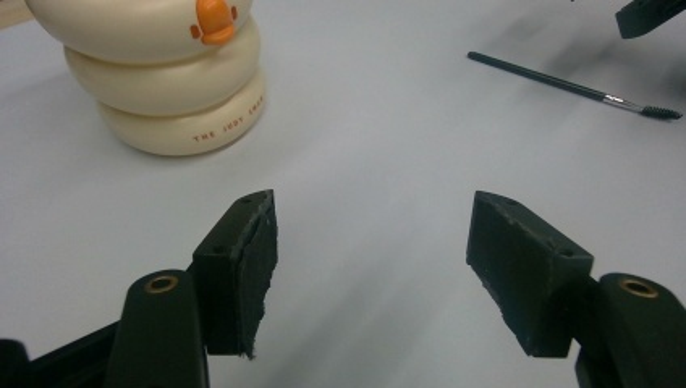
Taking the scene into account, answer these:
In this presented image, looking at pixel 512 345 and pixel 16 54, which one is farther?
pixel 16 54

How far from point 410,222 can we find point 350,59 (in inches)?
6.25

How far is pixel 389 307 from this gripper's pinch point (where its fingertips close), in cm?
8.2

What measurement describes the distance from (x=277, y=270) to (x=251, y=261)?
0.110 metres

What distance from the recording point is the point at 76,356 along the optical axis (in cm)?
6.0

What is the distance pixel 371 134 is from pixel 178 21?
134 mm

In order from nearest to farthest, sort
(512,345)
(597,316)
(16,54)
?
(597,316) < (512,345) < (16,54)

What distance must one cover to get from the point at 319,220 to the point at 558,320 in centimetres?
14.4

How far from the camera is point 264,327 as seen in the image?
16.7 centimetres

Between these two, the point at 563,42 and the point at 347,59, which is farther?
the point at 563,42

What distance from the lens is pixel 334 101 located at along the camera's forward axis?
26.1cm

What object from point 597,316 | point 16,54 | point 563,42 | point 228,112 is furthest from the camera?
point 563,42

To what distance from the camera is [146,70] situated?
0.552 feet

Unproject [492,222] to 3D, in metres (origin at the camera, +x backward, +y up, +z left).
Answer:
(-0.090, -0.007, -0.038)

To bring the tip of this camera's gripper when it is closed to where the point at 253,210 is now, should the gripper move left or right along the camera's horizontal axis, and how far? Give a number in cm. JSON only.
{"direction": "left", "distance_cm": 3.2}

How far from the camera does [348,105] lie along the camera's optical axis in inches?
10.21

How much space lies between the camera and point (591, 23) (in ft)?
1.168

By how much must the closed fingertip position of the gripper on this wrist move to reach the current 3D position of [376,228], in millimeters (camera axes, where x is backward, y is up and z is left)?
(-89, -12, -9)

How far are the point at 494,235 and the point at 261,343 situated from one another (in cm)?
12.2

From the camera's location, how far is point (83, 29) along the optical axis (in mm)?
148

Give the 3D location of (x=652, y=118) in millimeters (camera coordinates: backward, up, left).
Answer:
(-278, 60, -247)

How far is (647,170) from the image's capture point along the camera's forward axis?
9.69 inches

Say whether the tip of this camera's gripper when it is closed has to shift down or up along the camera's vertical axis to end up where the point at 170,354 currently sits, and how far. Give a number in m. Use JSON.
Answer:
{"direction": "down", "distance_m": 0.016}

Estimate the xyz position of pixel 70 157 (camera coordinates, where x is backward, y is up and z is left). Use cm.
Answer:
(-21.5, 2.3, 16.8)

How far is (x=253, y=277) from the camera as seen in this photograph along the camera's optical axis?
78 millimetres

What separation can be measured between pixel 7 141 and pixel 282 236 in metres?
0.187

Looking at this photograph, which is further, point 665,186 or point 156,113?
point 665,186
